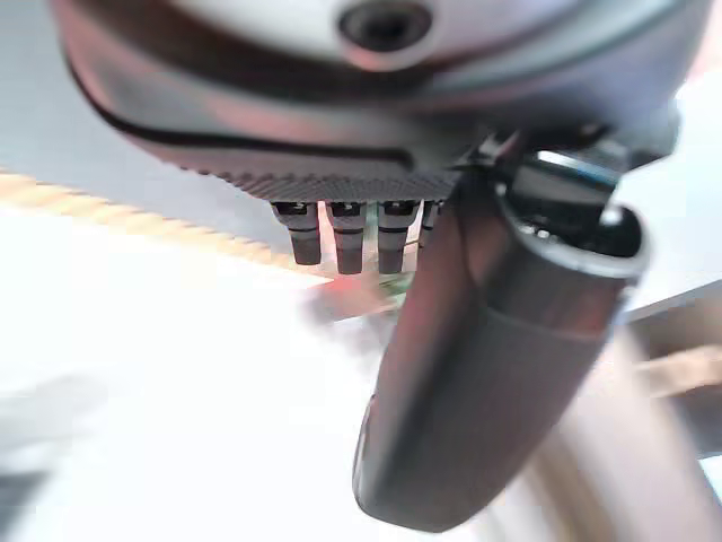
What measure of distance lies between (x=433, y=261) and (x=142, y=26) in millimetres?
60

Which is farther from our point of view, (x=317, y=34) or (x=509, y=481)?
(x=509, y=481)

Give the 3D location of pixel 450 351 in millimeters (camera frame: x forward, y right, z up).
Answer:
(65, 14, -12)

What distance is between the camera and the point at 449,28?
0.147 ft

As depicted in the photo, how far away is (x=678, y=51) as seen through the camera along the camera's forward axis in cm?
4.6

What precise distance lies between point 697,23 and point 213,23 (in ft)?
0.21

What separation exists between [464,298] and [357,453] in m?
0.06

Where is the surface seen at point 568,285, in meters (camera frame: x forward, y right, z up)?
(0.051, 0.029, 0.000)

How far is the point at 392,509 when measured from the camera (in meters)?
0.09

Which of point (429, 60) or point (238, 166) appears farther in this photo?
point (238, 166)

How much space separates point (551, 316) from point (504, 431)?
0.092ft

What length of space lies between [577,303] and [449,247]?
2.3 cm

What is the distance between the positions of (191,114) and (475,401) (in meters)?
0.07

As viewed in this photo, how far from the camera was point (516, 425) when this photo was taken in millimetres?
67

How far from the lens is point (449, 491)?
0.259 feet

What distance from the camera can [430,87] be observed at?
0.05 meters

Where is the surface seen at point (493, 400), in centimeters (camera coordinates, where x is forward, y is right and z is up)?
(6.5, 2.3, -2.2)

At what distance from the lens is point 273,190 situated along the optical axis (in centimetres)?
8.8

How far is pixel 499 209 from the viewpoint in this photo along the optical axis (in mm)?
55

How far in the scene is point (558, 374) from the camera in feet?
0.20

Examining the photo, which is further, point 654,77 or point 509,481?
point 509,481
